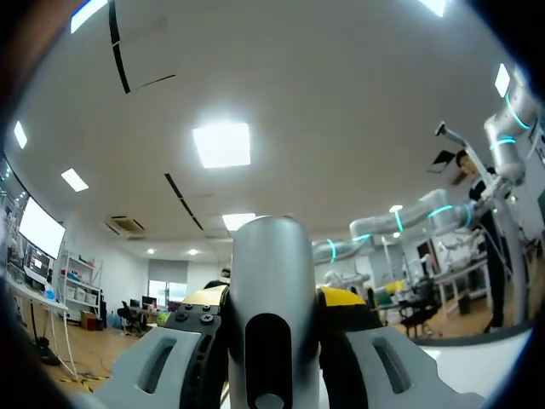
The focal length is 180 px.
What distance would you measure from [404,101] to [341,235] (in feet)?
12.040

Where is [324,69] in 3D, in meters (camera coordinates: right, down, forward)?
(0.417, -1.255, 1.195)

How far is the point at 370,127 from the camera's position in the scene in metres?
1.776

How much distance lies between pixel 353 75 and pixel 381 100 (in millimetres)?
458

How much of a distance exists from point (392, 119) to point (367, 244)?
72.72 inches

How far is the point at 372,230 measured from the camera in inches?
28.52

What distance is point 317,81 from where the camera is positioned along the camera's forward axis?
1310mm

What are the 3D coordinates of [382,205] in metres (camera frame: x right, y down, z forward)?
(2.310, -0.116, 3.464)

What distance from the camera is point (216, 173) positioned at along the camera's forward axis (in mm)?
2248

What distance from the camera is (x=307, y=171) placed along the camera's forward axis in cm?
242.0

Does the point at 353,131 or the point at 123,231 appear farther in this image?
the point at 123,231

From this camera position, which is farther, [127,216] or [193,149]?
[127,216]

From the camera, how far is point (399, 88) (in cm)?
125.2

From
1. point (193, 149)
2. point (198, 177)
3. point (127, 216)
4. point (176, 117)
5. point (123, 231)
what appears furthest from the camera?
point (123, 231)

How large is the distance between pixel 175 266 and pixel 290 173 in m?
4.487

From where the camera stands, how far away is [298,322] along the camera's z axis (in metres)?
0.072

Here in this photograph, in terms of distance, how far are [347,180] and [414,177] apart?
1505 millimetres

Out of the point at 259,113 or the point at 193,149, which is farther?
the point at 193,149

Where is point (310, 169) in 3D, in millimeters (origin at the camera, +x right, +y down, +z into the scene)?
(455, -559, 2387)

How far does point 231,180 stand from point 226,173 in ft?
0.491

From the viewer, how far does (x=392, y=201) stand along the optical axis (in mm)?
3348

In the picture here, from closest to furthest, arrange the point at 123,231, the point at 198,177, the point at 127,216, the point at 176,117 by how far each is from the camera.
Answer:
1. the point at 176,117
2. the point at 198,177
3. the point at 127,216
4. the point at 123,231

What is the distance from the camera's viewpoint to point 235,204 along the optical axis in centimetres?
289.8
